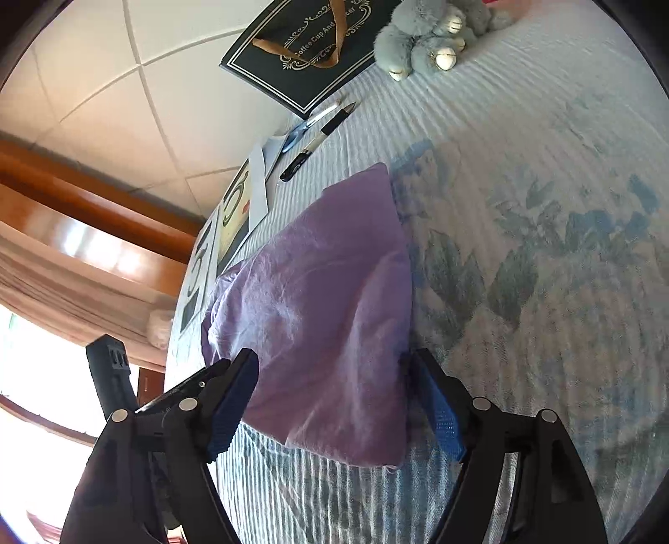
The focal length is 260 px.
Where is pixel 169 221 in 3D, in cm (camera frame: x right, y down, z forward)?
(-57.1, -22.1, 75.6)

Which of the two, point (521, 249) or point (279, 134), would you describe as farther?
point (279, 134)

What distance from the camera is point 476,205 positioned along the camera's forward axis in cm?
11.9

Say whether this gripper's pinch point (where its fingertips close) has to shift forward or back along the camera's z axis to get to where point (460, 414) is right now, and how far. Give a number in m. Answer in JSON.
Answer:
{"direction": "back", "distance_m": 0.061}

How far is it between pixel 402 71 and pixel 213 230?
1.700 feet

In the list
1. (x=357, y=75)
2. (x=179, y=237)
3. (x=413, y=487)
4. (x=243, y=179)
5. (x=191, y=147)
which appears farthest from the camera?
(x=179, y=237)

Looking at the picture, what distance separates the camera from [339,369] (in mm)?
140

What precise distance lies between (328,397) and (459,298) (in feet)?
0.293

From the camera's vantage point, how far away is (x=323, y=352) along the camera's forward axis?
149 millimetres

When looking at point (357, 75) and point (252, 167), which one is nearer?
point (357, 75)

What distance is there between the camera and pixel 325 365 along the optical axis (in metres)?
0.147

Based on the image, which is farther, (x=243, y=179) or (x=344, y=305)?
(x=243, y=179)

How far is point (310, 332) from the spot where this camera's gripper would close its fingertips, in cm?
2.7

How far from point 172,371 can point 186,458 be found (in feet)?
2.054

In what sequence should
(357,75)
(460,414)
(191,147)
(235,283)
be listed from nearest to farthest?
1. (460,414)
2. (235,283)
3. (357,75)
4. (191,147)

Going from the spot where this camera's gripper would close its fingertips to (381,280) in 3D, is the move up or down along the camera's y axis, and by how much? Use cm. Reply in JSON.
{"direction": "up", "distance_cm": 3.8}

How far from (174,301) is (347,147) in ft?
4.839

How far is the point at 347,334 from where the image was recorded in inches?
5.62

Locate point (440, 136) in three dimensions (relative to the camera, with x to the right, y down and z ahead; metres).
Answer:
(0.079, -0.108, 0.153)

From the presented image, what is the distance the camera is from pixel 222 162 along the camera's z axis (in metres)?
0.686

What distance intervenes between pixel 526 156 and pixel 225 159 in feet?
2.585

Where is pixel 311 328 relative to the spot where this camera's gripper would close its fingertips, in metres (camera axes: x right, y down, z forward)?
(-0.013, -0.010, 0.022)

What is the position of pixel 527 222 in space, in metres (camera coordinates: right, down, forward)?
(0.094, -0.030, 0.095)

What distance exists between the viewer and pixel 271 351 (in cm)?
16.5

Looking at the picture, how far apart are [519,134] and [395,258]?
0.379ft

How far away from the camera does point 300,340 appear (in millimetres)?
153

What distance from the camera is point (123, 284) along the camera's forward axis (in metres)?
1.244
